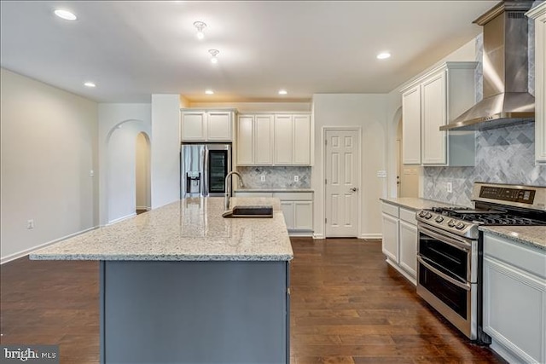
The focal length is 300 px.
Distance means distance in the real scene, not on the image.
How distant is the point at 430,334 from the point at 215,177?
4.04 meters

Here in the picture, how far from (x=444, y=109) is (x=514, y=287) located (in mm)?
1886

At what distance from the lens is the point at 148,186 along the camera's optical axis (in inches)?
364

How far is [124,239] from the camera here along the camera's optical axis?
1.55 metres

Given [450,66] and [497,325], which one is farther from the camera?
[450,66]

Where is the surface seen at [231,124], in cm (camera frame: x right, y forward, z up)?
(-77, 552, 106)

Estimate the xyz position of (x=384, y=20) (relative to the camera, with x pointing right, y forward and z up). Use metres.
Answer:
(1.05, 2.80, 1.52)

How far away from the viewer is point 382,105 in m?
5.58

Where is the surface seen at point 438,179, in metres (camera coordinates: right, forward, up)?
(2.10, 3.77, 0.03)

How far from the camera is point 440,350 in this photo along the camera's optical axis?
2.15m

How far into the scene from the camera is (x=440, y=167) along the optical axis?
3.72m

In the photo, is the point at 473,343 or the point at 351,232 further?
the point at 351,232

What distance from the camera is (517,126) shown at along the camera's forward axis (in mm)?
2596

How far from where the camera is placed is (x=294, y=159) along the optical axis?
5824 millimetres

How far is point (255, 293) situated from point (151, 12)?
8.40 ft

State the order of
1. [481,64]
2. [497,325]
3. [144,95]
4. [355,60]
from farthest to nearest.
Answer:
[144,95], [355,60], [481,64], [497,325]

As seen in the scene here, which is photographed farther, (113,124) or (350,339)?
(113,124)

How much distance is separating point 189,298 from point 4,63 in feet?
14.8

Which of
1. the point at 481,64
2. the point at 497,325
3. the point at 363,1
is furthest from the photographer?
the point at 481,64

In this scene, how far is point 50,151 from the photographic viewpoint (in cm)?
502

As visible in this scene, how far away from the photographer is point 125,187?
7.46m

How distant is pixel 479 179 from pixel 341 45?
204 centimetres

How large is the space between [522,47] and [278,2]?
6.94ft
